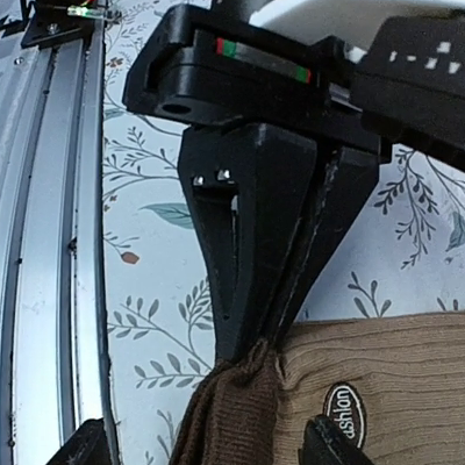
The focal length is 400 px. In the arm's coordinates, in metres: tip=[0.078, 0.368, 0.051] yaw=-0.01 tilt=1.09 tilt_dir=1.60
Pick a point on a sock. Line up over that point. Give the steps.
Sock: pixel (452, 399)
Where the gripper would land: (209, 441)
Error right in the image ≈ 0.089 m
Error up in the image ≈ 0.005 m
Image right, in the arm's axes = (cos(yaw), sin(yaw)) = (cos(-0.01), sin(-0.01)) = (1.000, -0.010)
Image up, in the arm's axes = (-sin(yaw), cos(yaw)) = (0.010, 1.000)
Move = error right * image right + error up * image up = 0.089 * (1.000, -0.010) + 0.005 * (0.010, 1.000) = (0.089, 0.004) m
New position = tip + move = (0.078, 0.368) + (0.089, 0.004) = (0.167, 0.372) m
Distance to move = sqrt(0.089^2 + 0.004^2) = 0.089 m
Lined up to begin with (within 0.02 m)? 0.089 >= 0.02, so no
